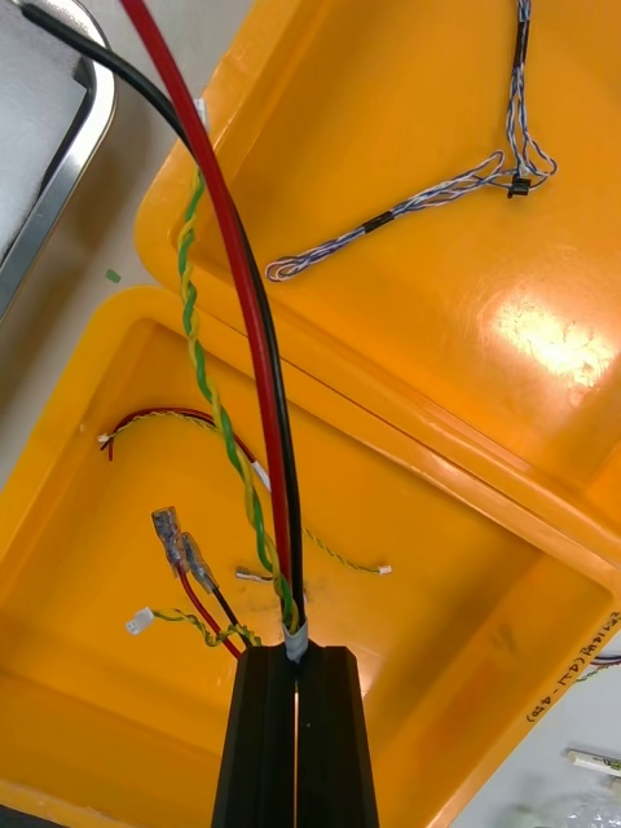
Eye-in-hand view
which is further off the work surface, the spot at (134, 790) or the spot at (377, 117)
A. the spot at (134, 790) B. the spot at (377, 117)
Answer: A
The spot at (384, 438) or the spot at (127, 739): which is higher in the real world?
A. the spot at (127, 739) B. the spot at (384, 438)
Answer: B
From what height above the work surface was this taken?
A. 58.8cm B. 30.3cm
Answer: B
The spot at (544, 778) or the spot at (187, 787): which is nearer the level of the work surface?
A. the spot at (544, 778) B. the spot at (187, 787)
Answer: A
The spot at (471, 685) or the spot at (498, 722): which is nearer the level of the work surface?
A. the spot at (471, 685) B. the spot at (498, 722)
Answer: A
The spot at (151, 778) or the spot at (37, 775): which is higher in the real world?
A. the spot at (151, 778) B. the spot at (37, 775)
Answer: B
